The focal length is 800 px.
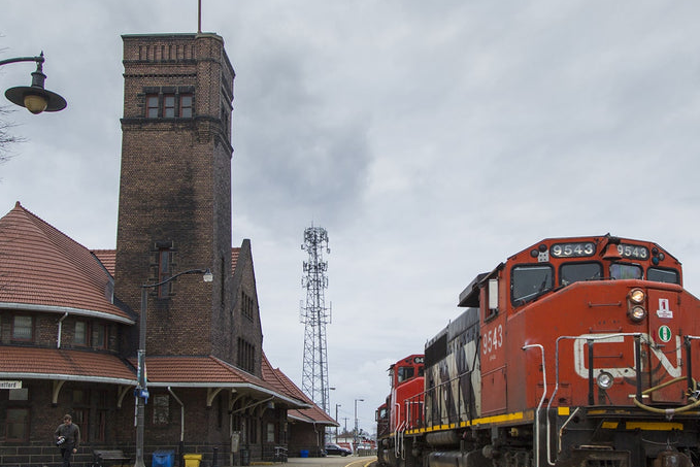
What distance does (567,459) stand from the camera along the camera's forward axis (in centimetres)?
984

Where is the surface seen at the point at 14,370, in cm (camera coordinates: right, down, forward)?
(-1084, 445, 2596)

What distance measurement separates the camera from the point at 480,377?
45.3 feet

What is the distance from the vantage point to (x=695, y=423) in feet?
33.2

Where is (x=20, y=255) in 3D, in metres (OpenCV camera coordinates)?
(-12.14, 0.82, 29.76)

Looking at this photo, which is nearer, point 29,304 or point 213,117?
point 29,304

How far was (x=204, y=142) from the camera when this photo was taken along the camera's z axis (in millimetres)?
33090

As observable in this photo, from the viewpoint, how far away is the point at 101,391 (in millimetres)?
29982

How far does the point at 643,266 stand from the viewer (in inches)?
462

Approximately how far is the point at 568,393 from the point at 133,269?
2508cm

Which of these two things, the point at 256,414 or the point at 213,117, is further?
the point at 256,414

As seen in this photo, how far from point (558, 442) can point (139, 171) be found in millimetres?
26454

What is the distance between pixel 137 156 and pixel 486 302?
75.5 ft

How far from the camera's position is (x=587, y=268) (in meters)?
11.7

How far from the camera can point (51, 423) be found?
1088 inches

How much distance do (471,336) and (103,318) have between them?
18.6 metres

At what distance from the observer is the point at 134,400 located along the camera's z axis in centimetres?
3156

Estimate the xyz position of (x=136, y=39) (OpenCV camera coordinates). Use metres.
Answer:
(-8.98, -8.15, 34.36)

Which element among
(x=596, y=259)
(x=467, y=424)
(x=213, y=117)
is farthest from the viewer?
(x=213, y=117)

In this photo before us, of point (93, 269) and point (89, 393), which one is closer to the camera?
point (89, 393)

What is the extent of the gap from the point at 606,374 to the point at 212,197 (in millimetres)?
24553

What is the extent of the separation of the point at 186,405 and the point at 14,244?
8.79 meters

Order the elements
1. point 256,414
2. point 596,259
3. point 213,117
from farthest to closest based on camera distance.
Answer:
point 256,414 → point 213,117 → point 596,259
